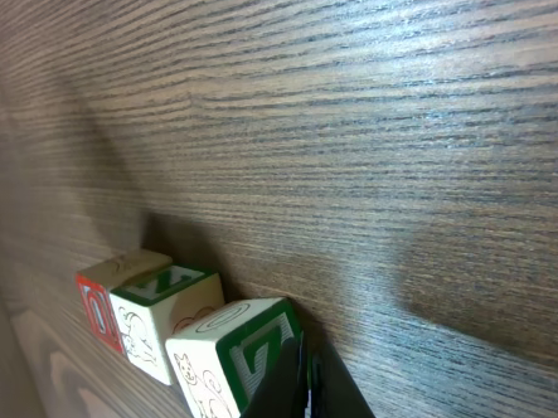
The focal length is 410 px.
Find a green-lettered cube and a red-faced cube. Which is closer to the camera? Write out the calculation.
Green-lettered cube: pixel (224, 350), depth ≈ 11.1 cm
Red-faced cube: pixel (134, 266), depth ≈ 16.7 cm
Comparison: 11.1 < 16.7
Answer: green-lettered cube
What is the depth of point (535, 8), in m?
0.066
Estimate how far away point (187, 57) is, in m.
0.128
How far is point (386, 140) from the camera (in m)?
0.091
